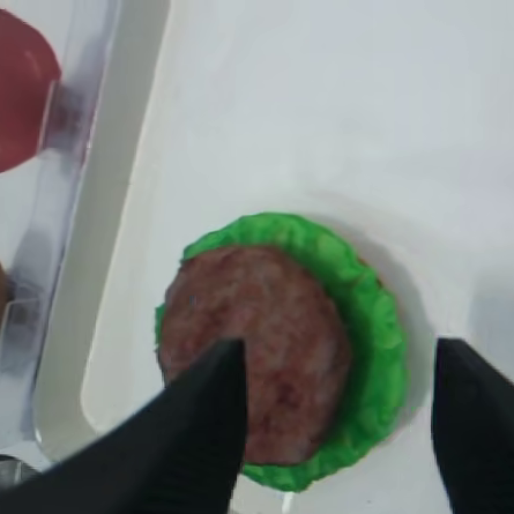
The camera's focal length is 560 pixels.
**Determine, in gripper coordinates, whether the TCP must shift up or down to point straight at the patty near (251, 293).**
down

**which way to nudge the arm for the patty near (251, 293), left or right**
left

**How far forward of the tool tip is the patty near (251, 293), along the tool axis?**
94 millimeters

